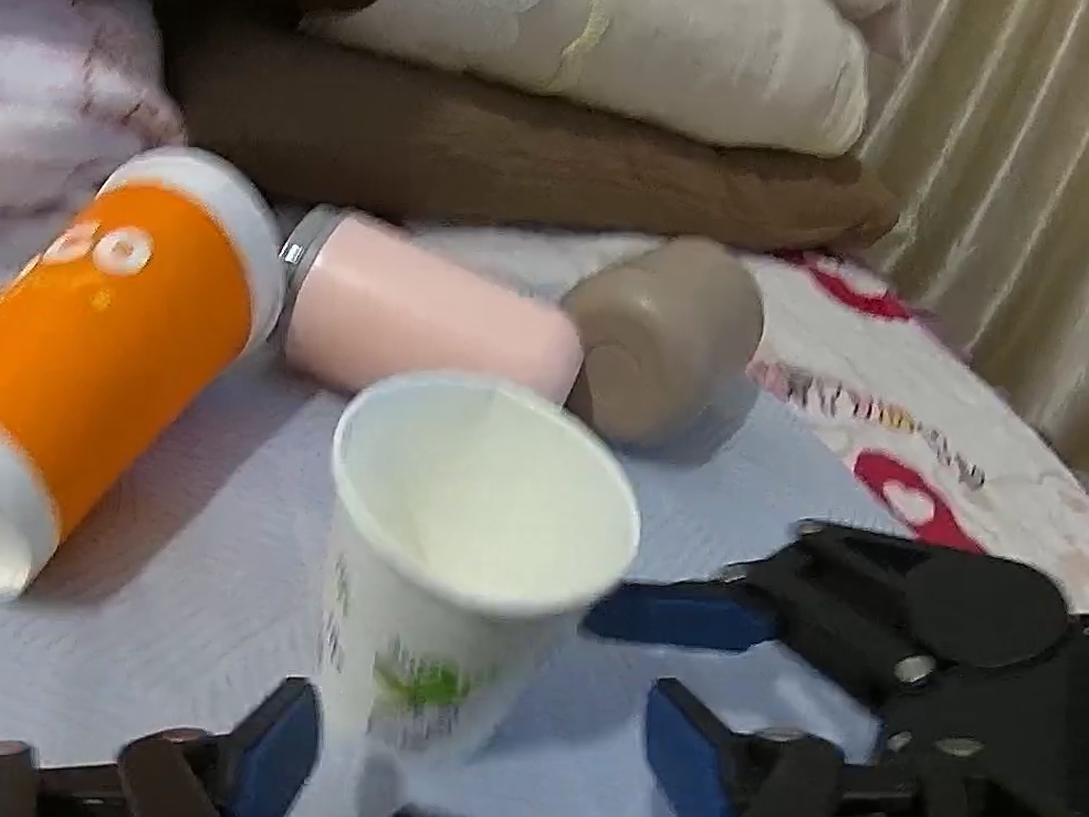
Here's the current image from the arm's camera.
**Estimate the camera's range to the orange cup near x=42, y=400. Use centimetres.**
18.6

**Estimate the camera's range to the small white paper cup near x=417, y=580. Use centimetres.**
14.9

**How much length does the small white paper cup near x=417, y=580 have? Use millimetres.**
91

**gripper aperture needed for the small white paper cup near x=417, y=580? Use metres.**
0.059

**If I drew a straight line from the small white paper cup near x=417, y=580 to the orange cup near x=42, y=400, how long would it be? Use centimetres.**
11.2

